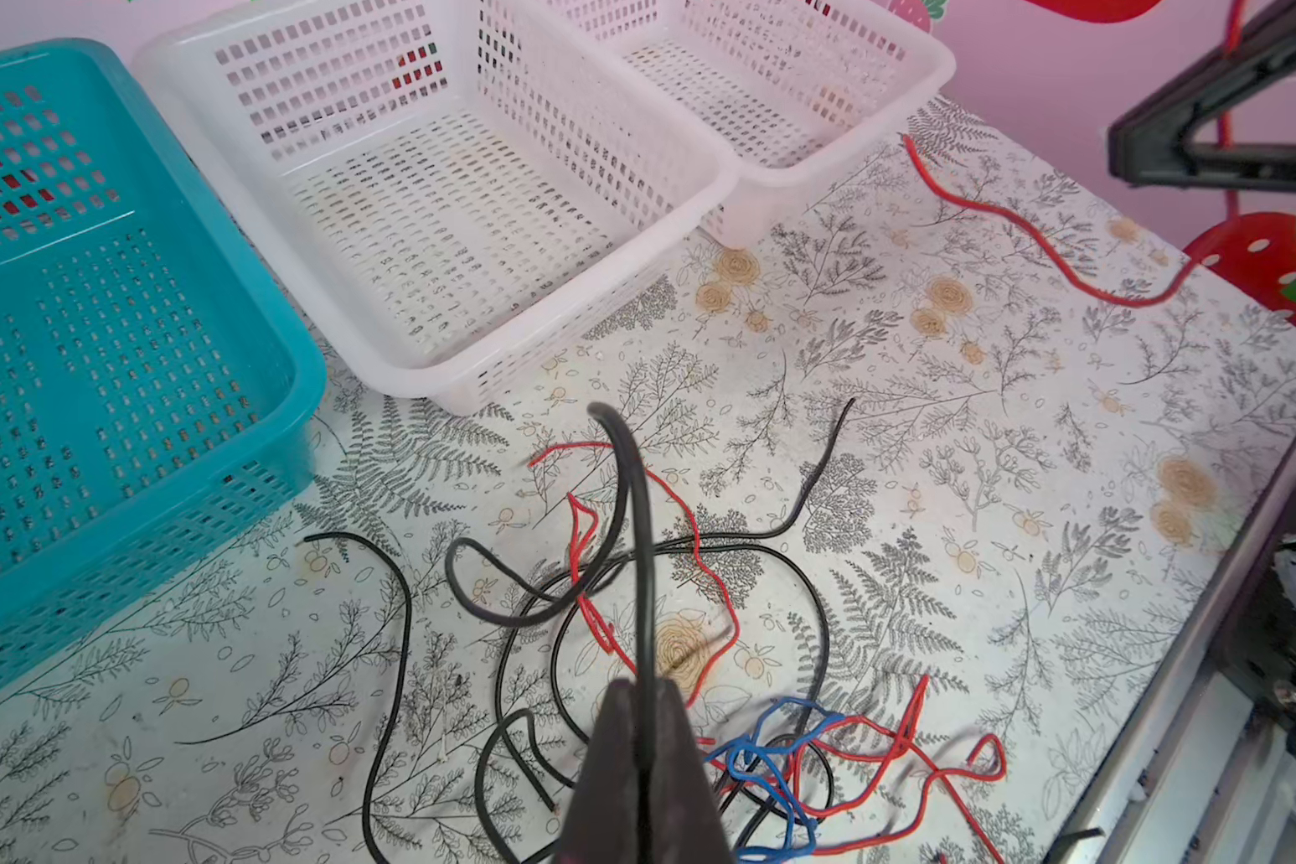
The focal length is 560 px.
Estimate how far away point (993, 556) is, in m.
0.362
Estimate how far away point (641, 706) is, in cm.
8.2
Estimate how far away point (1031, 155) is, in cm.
59.4
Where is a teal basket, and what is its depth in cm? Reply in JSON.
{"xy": [95, 373], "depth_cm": 36.7}
